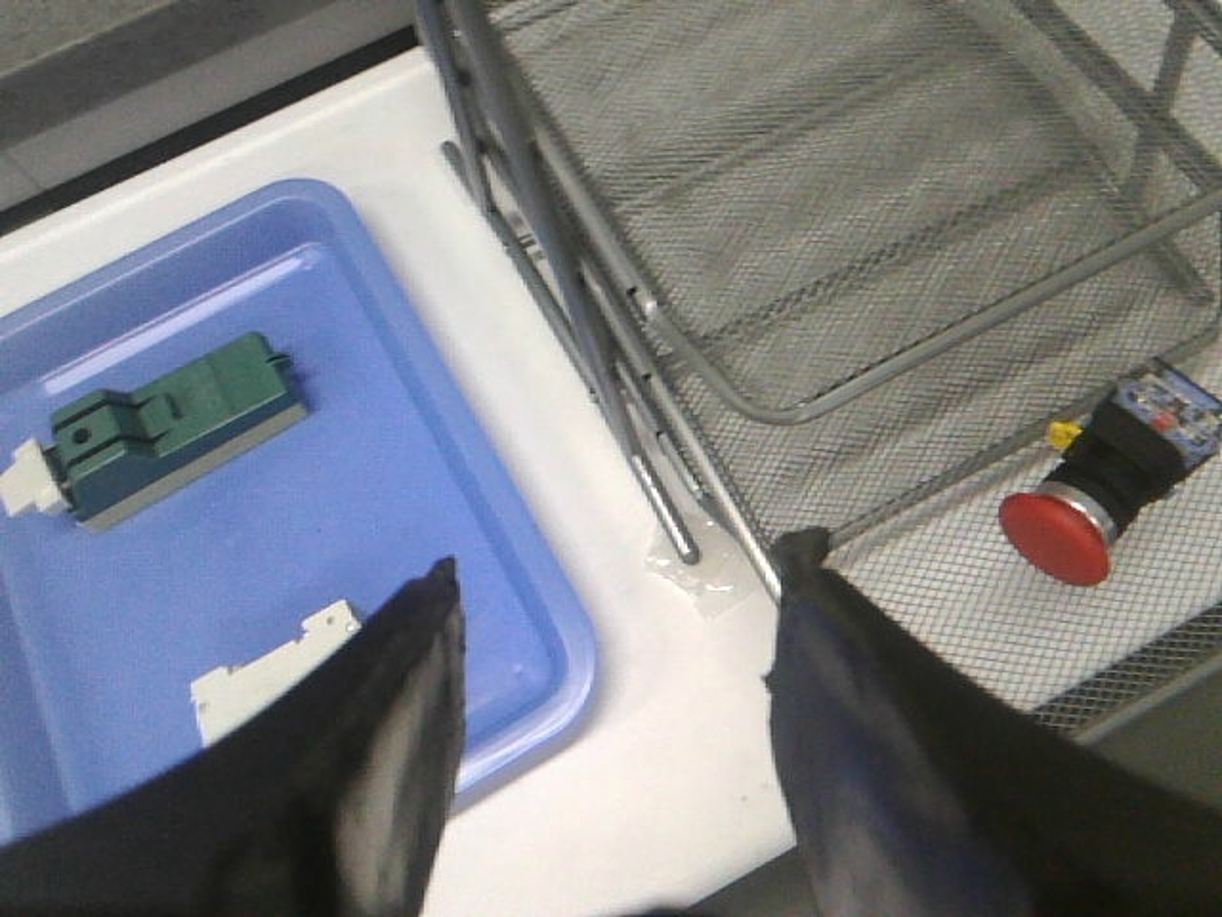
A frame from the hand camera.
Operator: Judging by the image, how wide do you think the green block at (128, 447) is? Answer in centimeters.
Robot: 5.1 cm.
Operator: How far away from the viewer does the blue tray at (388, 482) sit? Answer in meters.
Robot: 0.461 m.
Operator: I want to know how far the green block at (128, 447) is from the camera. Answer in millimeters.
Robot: 431 mm.
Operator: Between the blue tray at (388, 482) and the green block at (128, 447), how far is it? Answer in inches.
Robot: 4.6 in.
